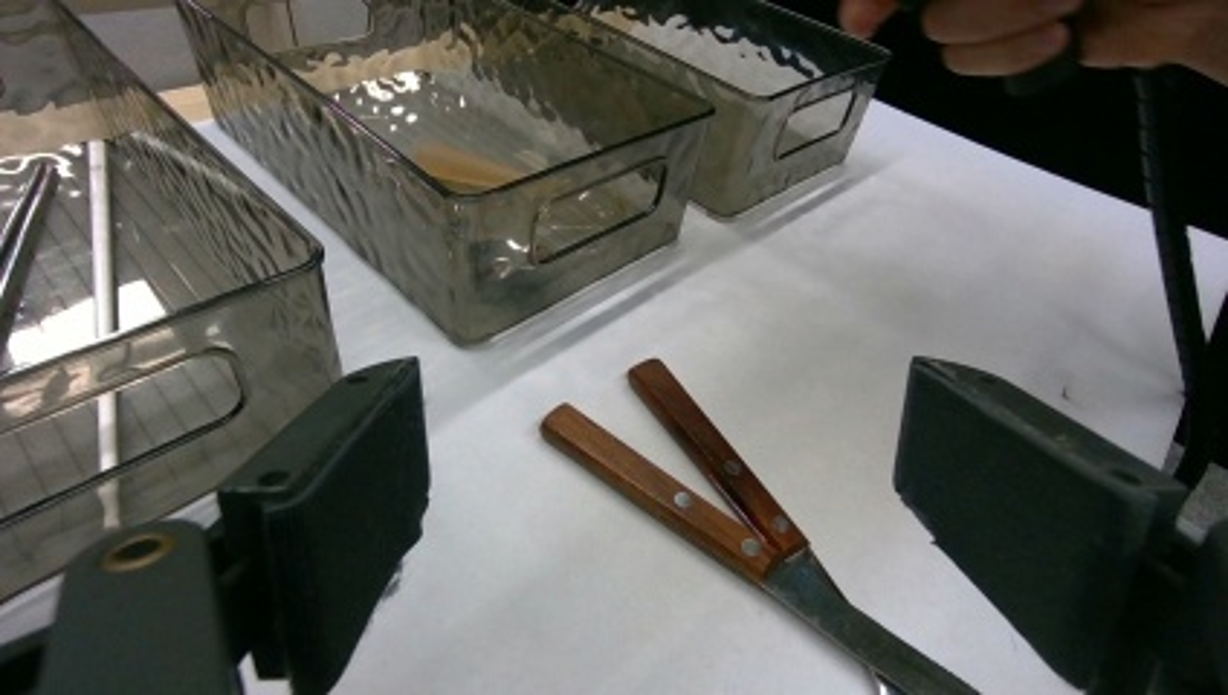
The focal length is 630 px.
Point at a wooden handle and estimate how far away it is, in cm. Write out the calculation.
Position in the image: (574, 432)
Opposite edges: (549, 417), (767, 570)
Span in pixels = √((767 - 549)² + (570 - 417)²) = 266 px
True span ≈ 9.5 cm
Depth = focal length × true span / span in pixels = 630 × 9.5 / 266 = 22.5 cm
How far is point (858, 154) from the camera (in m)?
0.468
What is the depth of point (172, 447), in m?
0.184
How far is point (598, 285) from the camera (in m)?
0.317
